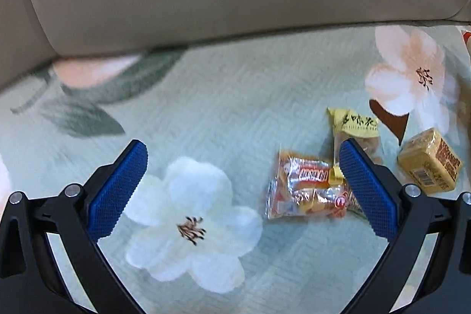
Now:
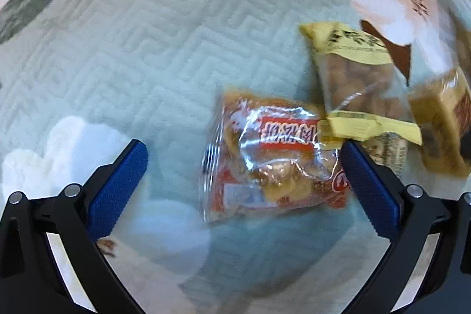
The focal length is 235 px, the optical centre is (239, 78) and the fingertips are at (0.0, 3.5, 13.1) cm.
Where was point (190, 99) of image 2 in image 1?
[260, 153]
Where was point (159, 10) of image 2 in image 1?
[241, 96]
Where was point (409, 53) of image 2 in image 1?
[406, 120]
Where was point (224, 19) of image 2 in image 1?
[281, 104]
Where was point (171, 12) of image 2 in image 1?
[249, 98]
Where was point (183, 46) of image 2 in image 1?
[256, 120]
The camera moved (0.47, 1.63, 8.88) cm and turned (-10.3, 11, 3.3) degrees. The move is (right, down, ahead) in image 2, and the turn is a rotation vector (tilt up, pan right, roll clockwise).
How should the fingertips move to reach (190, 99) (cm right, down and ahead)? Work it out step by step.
Same point in image 1: (260, 153)
Lens distortion: small
Corrected for the turn = (260, 153) rotated by (10.3, -11, -3.3) degrees = (218, 108)
Parallax in x = 218 - 190 = 28 px
Pixels from centre = 218 - 239 = -21 px
Depth = (focal length * move right - pixels from centre * move ahead) / parallax = (235 * 0.47 - (-21) * 8.88) / 28 = (110.45 - (-186.48)) / 28 = 296.93 / 28 = 10.6 cm
Right of the camera = (x - centre x) * depth / focal length = (190 - 239) * 10.6 / 235 = -2.2 cm
Down from the camera = (y - centre y) * depth / focal length = (99 - 78) * 10.6 / 235 = 0.9 cm
From the fingertips = (right, down, depth) - fingertips = (-2.2, 0.9, 10.6) - (0.0, 3.5, 13.1) = (-2.2, -2.6, -2.5) cm
If I closed now, would that point be between the fingertips? no
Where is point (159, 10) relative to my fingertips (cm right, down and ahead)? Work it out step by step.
Same point in image 1: (241, 96)
Lens distortion: too large to triangulate
Depth by eye: about 11.5 cm
Right of the camera: about -4.2 cm
Down from the camera: about -3.6 cm
From the fingertips = (right, down, depth) - fingertips = (-4.2, -3.6, 11.5) - (0.0, 3.5, 13.1) = (-4.2, -7.1, -1.6) cm
If I closed now, would that point be between the fingertips? no
